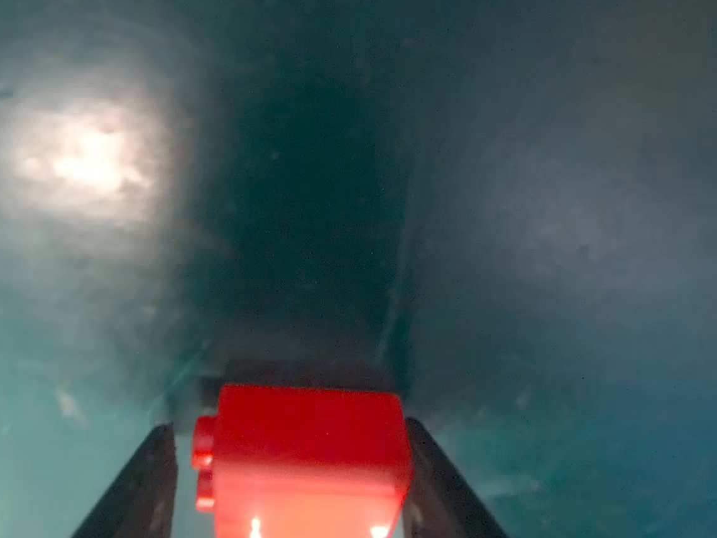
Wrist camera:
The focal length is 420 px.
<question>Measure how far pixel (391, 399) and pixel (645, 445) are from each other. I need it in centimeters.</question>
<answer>about 7 centimeters</answer>
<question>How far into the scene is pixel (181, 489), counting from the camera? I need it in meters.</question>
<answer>about 0.12 meters</answer>
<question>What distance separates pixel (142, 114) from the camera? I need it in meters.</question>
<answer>about 0.06 meters</answer>
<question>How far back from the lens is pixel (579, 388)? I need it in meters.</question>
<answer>about 0.11 meters</answer>
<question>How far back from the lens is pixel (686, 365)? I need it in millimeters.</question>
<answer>about 107 millimeters</answer>
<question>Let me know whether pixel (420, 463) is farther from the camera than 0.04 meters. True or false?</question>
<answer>true</answer>
